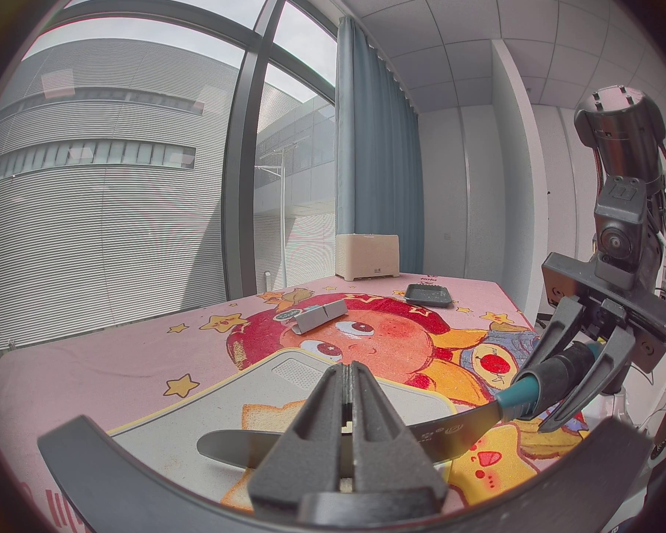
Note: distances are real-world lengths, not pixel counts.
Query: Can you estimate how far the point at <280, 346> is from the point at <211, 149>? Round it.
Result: 0.86 m
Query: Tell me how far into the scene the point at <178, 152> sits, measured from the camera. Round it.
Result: 0.57 m
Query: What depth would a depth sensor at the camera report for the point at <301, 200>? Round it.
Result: 1.11 m
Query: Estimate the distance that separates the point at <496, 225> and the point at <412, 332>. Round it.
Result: 2.59 m
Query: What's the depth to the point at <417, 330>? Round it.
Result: 0.28 m
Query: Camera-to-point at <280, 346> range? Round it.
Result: 0.24 m
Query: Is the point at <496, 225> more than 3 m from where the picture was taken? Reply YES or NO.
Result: NO
